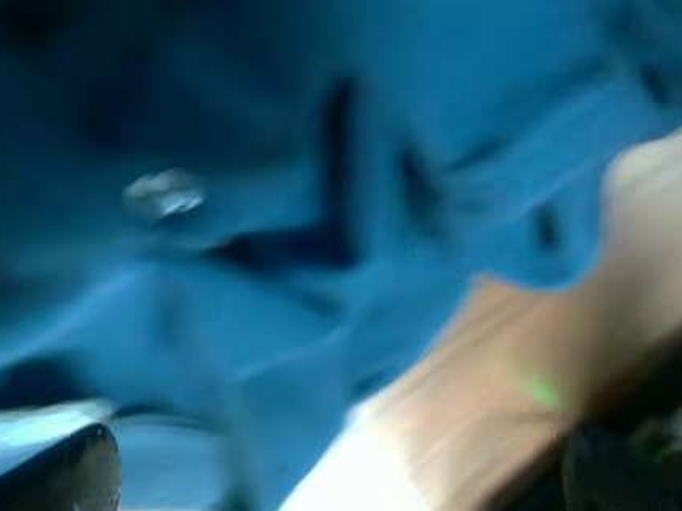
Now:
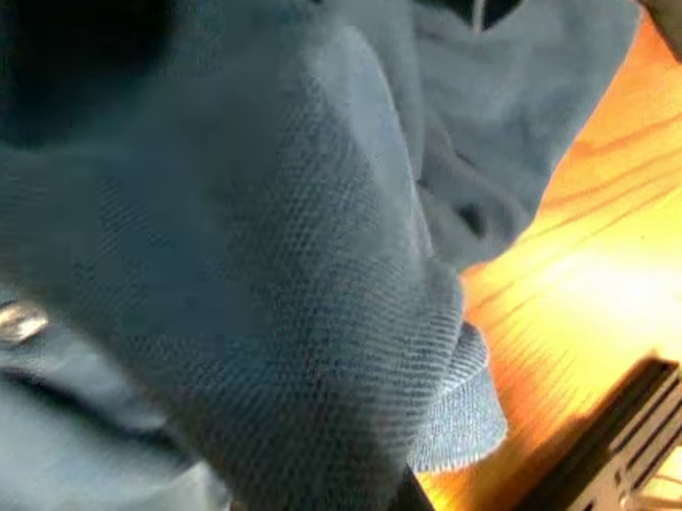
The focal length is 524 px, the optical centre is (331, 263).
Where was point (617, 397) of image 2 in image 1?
out of view
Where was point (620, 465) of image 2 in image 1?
out of view
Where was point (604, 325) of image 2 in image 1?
out of view
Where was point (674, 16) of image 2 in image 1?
out of view
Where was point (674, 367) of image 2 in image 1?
out of view
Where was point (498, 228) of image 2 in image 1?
out of view
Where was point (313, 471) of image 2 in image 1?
on the gripper
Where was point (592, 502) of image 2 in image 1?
out of view
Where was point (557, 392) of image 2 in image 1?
out of view
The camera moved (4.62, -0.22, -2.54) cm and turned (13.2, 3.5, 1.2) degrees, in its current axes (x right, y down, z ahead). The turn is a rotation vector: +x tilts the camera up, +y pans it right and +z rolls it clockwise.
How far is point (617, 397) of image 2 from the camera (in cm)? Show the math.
Match in image 1: out of view, so can't triangulate
Depth ≈ 37.8 cm
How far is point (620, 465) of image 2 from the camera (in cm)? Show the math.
Match in image 1: out of view, so can't triangulate
Depth ≈ 33.8 cm
